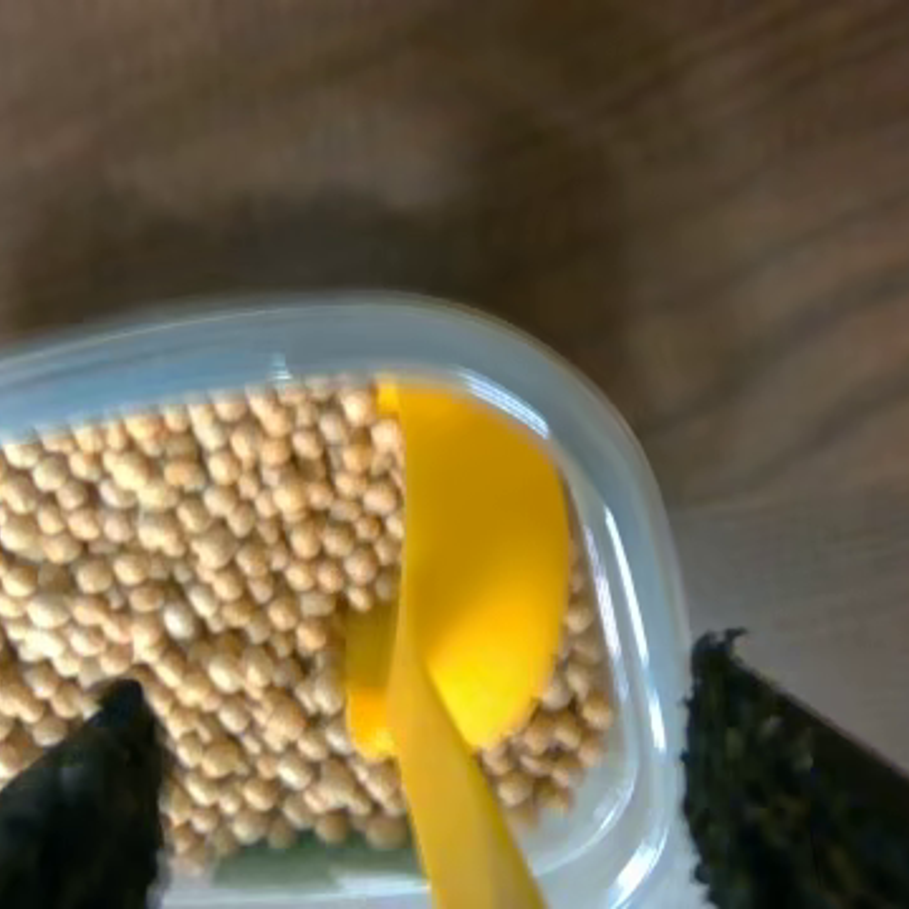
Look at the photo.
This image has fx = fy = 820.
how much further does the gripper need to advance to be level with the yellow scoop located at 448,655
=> Roughly 3.5 centimetres ahead of the tips.
